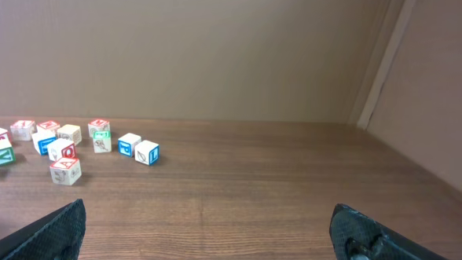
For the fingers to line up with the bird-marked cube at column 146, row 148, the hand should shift 11 centimetres left.
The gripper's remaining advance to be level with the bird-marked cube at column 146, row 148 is 32 centimetres.
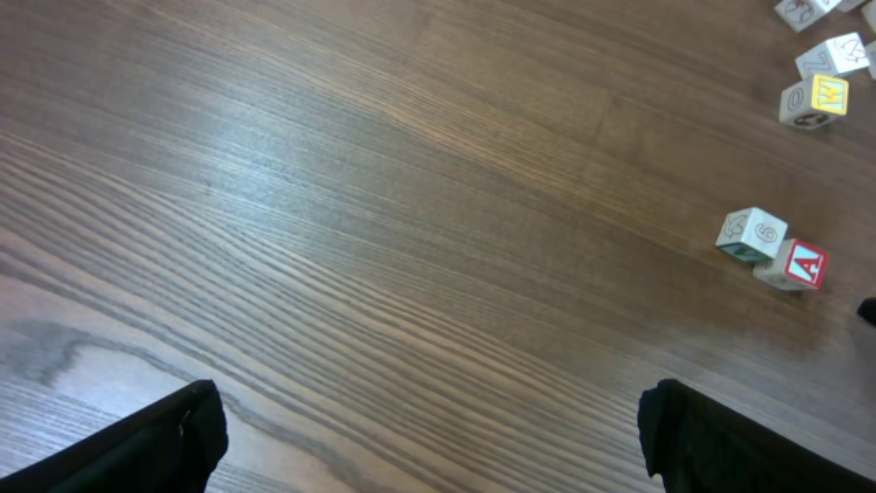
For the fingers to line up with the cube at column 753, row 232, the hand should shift 23 centimetres right.
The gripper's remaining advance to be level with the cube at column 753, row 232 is 23 centimetres.
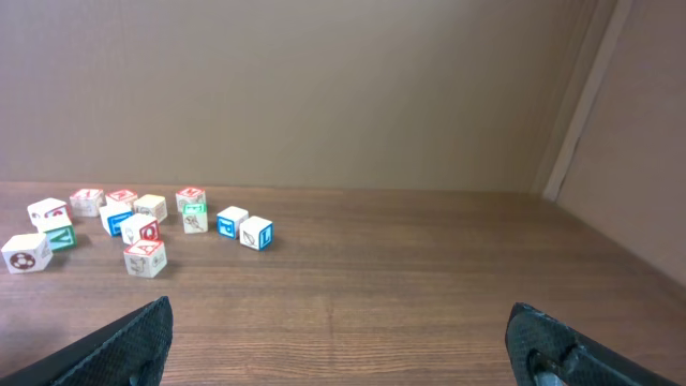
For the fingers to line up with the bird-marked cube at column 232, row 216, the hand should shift 15 centimetres left.
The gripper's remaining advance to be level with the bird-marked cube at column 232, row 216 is 34 centimetres.
